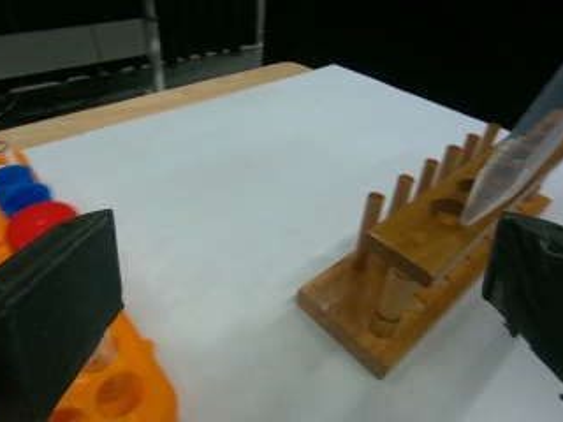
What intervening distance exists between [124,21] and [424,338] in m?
1.75

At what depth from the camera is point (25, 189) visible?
0.13 metres

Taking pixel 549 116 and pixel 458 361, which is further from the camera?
pixel 458 361

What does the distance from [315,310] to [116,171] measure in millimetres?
224

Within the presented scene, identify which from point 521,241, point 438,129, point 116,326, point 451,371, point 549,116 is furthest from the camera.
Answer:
point 438,129

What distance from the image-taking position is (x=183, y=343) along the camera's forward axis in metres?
0.21

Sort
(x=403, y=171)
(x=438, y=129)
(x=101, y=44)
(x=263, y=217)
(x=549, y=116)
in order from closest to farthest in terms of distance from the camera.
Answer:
(x=549, y=116) → (x=263, y=217) → (x=403, y=171) → (x=438, y=129) → (x=101, y=44)

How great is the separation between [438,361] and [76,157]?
343 millimetres

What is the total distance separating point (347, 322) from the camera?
22.0cm

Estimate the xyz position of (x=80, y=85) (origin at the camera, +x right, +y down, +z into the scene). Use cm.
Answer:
(-104.5, -65.2, 191.8)

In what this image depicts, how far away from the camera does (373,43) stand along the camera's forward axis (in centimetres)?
117.1

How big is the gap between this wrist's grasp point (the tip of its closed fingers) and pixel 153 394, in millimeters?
91

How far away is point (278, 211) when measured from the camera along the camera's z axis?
12.46 inches

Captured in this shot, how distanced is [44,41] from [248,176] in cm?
149.9

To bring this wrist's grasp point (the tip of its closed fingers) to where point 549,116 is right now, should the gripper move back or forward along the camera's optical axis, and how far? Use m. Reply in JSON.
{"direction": "forward", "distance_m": 0.025}

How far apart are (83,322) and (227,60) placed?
251.7 centimetres

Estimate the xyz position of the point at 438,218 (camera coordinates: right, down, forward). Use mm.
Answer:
(76, 4, 187)

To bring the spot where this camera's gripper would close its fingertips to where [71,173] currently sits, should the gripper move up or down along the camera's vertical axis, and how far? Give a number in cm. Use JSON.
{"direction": "up", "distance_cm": 4.1}

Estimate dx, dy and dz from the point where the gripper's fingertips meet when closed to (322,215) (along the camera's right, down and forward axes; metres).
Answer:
(0.028, -0.003, 0.205)

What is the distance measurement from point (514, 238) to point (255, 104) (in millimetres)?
431

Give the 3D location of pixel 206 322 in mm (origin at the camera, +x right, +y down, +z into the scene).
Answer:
(-45, 67, 228)

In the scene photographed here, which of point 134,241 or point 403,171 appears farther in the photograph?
point 403,171

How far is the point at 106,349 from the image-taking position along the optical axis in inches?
5.87

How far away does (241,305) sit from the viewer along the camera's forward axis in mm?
241

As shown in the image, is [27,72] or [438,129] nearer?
[438,129]

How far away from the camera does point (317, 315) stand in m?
0.23

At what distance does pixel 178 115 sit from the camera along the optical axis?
17.24 inches
